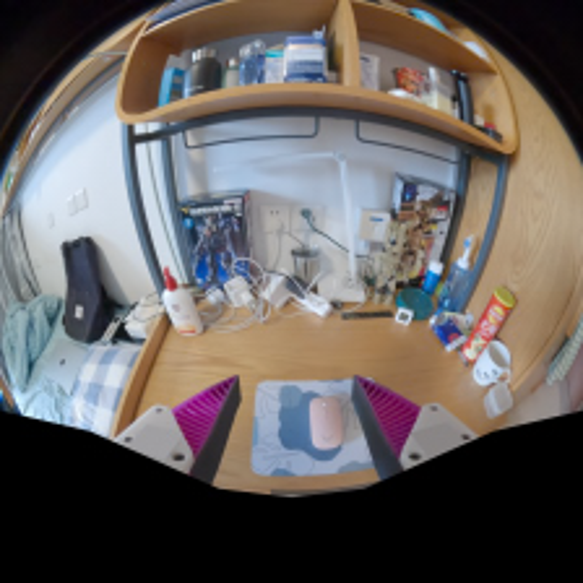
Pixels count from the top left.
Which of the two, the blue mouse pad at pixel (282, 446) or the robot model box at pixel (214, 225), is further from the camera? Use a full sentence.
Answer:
Of the blue mouse pad at pixel (282, 446) and the robot model box at pixel (214, 225), the more distant from the viewpoint is the robot model box.
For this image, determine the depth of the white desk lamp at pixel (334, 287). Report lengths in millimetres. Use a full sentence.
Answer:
The distance from the camera to the white desk lamp at pixel (334, 287) comes out to 698 millimeters.
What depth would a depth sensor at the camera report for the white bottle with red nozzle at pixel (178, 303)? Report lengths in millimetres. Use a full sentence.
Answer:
The distance from the camera to the white bottle with red nozzle at pixel (178, 303) is 506 millimeters.
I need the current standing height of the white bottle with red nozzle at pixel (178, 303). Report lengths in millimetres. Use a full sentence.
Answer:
The white bottle with red nozzle at pixel (178, 303) stands 178 millimeters high.
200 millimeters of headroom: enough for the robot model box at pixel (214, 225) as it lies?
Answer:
no
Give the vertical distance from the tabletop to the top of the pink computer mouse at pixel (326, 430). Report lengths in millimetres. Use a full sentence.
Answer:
Measured up from the tabletop, the highest point of the pink computer mouse at pixel (326, 430) is at 46 millimeters.
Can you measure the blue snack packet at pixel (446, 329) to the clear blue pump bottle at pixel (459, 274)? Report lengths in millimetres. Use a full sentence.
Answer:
Going straight from the blue snack packet at pixel (446, 329) to the clear blue pump bottle at pixel (459, 274) covers 165 millimeters.
